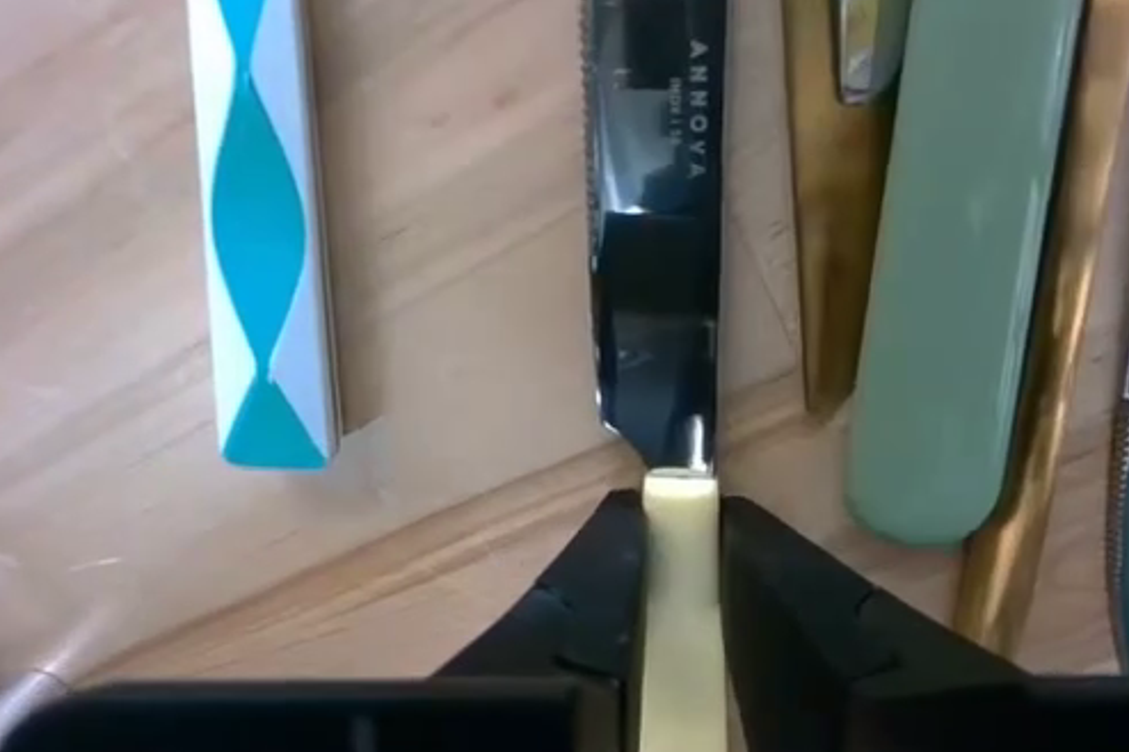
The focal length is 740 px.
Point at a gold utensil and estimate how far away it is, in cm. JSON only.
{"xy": [1073, 325], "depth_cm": 8.7}
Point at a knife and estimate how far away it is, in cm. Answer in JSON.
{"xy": [654, 211], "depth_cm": 8.3}
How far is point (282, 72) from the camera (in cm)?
7.7
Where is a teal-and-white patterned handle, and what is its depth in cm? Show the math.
Position in the image: (261, 211)
Opposite edges: (204, 229), (320, 221)
Size in the image = √((320 − 204)² + (229 − 221)²) = 116 px
True size ≈ 1.3 cm
Depth = focal length × true size / size in the image = 740 × 1.3 / 116 = 8.3 cm
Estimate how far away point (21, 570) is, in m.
0.120
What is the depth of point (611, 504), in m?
0.099
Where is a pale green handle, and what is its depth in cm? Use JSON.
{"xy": [958, 282], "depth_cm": 8.2}
